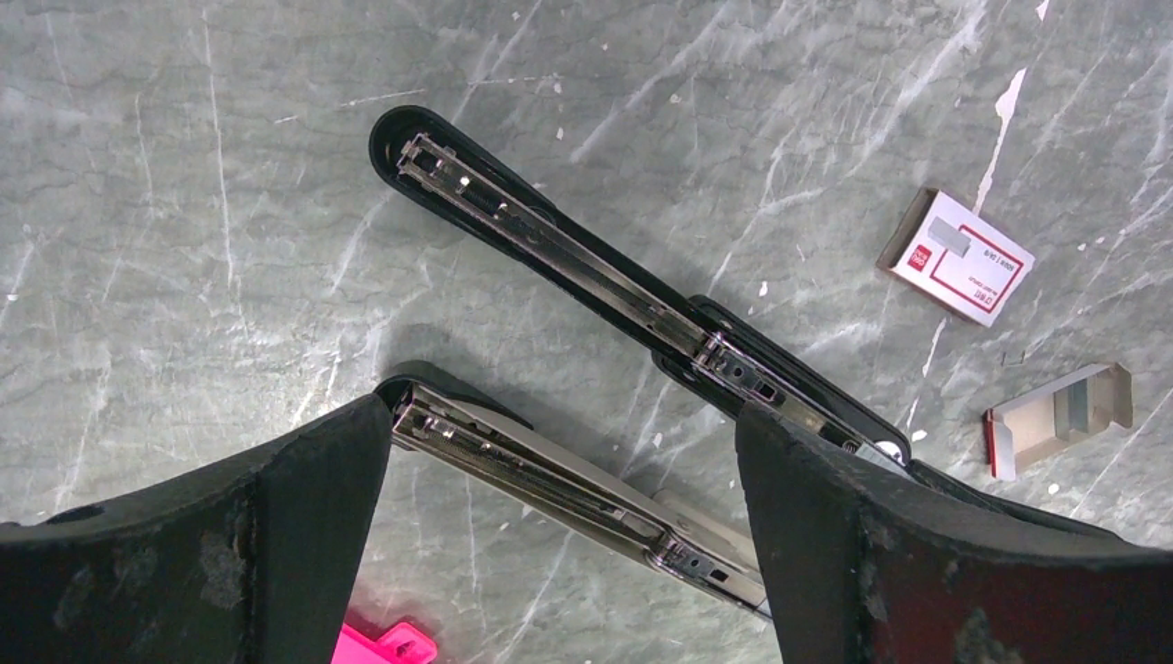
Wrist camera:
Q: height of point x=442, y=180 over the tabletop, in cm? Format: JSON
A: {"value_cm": 2.6}
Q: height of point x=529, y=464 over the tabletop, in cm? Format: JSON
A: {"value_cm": 2.5}
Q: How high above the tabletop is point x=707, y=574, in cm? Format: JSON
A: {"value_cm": 2.7}
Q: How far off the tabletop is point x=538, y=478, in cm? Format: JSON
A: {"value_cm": 2.3}
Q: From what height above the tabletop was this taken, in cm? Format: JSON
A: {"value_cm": 23.2}
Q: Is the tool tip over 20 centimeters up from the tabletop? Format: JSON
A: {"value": false}
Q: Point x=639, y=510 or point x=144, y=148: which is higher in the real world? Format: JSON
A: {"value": "point x=639, y=510"}
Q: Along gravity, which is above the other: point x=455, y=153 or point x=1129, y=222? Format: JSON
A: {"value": "point x=455, y=153"}
